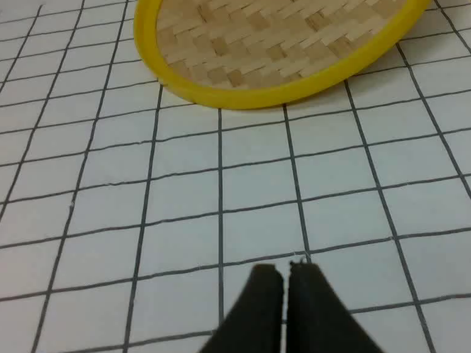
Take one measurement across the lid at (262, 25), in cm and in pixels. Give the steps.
Actual size ~ 21.7 cm
Edge pixels: (134, 25), (413, 25)
Size in the image = 413 - 134 = 279 px
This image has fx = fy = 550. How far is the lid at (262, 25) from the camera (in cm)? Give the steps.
Distance from the camera = focal length * actual size / size in the image = 550 * 21.7 / 279 = 42.8 cm
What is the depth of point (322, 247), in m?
0.294
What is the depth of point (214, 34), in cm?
43.6
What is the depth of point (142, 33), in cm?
44.0
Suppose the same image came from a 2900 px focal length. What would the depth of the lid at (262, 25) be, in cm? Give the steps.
Distance from the camera = focal length * actual size / size in the image = 2900 * 21.7 / 279 = 225.6 cm
